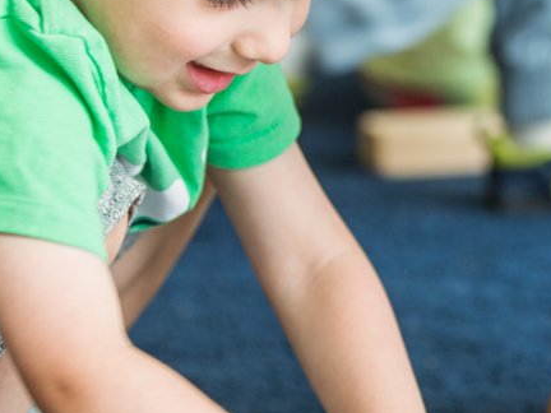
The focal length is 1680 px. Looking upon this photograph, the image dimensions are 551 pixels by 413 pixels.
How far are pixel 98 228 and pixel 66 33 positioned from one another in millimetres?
83

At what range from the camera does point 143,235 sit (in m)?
0.93

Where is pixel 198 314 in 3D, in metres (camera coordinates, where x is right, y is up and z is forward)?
(-0.06, -0.09, 1.34)

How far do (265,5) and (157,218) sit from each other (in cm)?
18

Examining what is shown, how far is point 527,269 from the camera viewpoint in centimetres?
145

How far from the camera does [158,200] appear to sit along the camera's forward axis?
2.78 feet

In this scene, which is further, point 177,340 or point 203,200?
point 177,340

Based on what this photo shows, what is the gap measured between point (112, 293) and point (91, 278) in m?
0.01

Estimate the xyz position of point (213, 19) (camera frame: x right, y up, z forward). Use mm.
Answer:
(-27, 80, 722)

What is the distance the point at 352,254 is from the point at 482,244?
27.7 inches

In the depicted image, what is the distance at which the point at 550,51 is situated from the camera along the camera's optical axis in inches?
67.0

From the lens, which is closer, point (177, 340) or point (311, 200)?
point (311, 200)

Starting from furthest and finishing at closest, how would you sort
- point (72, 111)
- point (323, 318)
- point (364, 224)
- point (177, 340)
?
point (364, 224) → point (177, 340) → point (323, 318) → point (72, 111)

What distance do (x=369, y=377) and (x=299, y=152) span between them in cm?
13

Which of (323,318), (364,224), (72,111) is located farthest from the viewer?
(364,224)

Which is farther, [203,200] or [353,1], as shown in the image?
[353,1]

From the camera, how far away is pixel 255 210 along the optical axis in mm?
872

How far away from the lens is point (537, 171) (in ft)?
5.56

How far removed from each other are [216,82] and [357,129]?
142cm

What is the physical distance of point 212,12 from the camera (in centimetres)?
72

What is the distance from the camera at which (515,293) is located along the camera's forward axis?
1.37 metres

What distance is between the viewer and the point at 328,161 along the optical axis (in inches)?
77.4

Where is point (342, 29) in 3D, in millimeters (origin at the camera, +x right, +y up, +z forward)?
(68, 180, 1705)
